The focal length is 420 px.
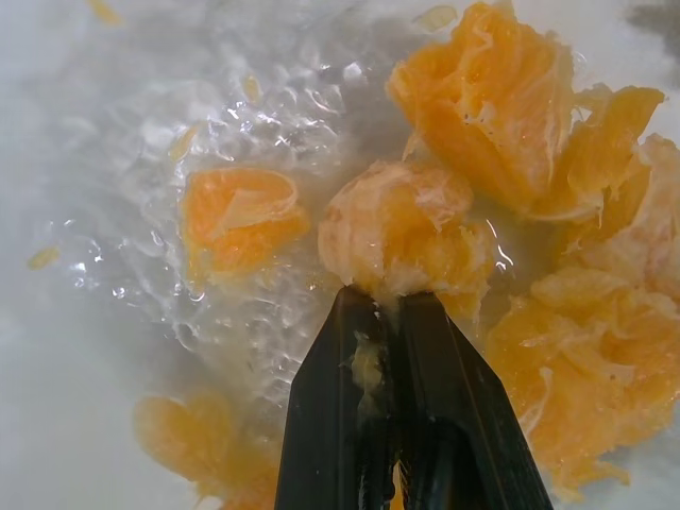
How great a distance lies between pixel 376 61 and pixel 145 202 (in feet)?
0.231

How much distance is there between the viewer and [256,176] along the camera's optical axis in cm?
9.6

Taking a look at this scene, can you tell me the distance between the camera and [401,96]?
0.088 meters

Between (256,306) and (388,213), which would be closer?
(388,213)

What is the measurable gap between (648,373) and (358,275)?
68 mm

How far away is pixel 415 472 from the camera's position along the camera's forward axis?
0.064 m

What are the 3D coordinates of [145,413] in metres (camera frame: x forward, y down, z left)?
(0.116, 0.045, 0.055)

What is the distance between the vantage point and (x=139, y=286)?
11.6 centimetres

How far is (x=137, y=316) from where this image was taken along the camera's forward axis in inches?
4.62

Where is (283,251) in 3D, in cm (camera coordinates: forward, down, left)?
(9.9, -0.1, 1.4)

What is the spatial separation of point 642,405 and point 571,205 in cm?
4.8

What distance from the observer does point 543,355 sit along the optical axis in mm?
90

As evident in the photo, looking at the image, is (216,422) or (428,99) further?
(216,422)

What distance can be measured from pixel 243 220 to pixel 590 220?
7.7cm

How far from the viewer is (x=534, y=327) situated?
93mm

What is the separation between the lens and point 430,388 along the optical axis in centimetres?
6.2

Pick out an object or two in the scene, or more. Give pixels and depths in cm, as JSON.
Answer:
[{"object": "orange segments", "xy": [406, 232], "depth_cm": 8.2}]
